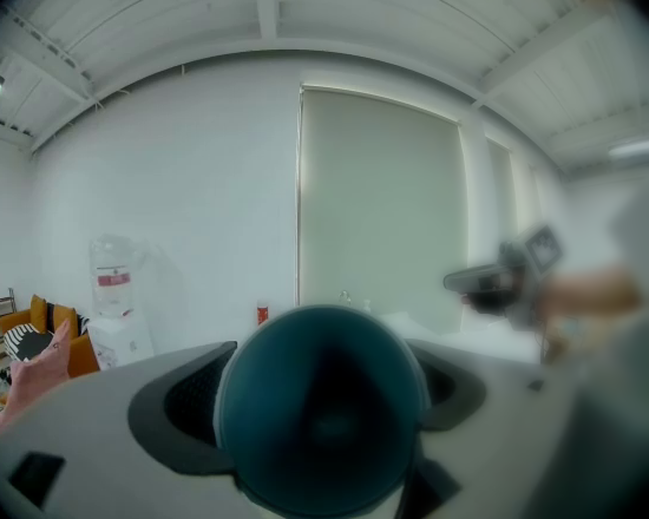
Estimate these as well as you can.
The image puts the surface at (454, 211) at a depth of 1.3 metres.
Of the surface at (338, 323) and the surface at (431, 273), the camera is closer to the surface at (338, 323).
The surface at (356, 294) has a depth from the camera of 1.2 metres.
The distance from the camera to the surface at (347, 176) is 1.2 metres.
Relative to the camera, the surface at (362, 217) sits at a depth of 1.2 metres.
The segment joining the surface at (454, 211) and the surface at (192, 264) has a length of 2.0 metres.
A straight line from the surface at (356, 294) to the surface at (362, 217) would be 0.5 metres long.
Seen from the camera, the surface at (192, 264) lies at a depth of 0.9 metres.
